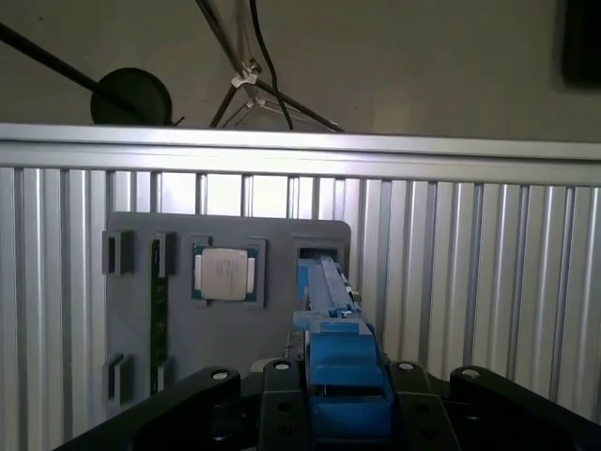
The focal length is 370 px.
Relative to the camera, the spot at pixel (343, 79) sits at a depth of 44 in.
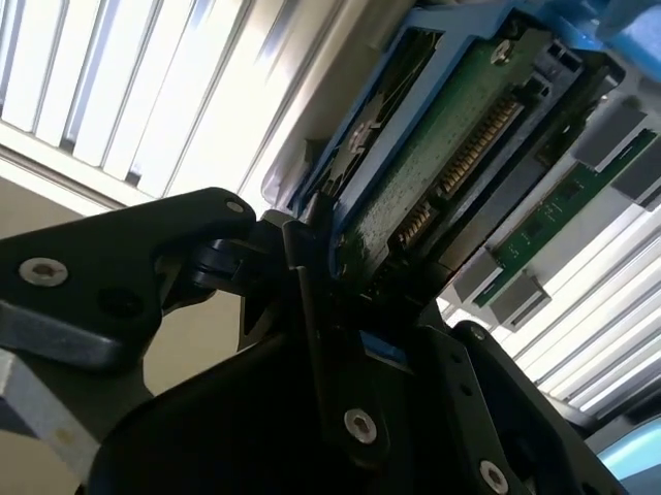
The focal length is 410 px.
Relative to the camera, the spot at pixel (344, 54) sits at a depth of 9 in.
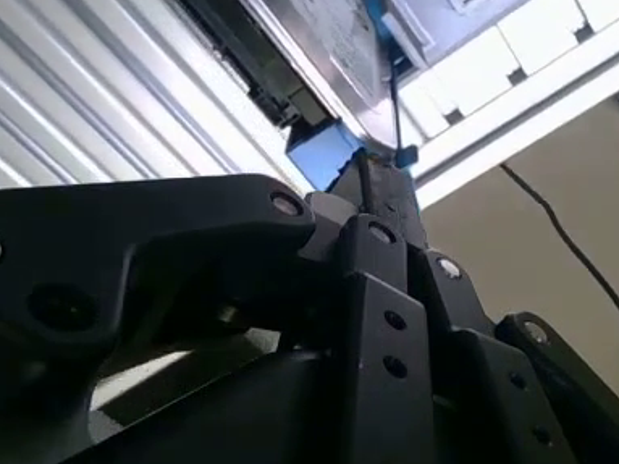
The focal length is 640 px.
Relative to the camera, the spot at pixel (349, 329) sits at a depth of 3 in.
